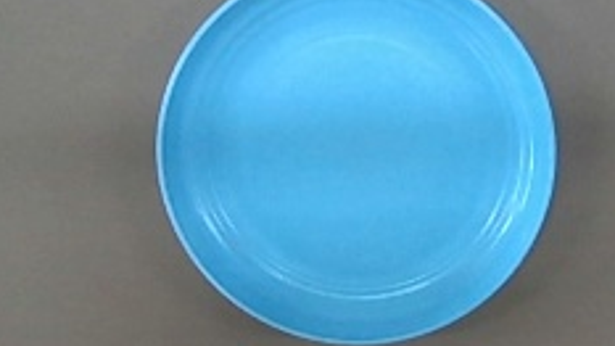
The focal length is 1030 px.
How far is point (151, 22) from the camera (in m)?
0.513
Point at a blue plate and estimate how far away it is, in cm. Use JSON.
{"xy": [355, 117], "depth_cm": 51.9}
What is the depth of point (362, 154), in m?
0.524
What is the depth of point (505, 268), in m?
0.519
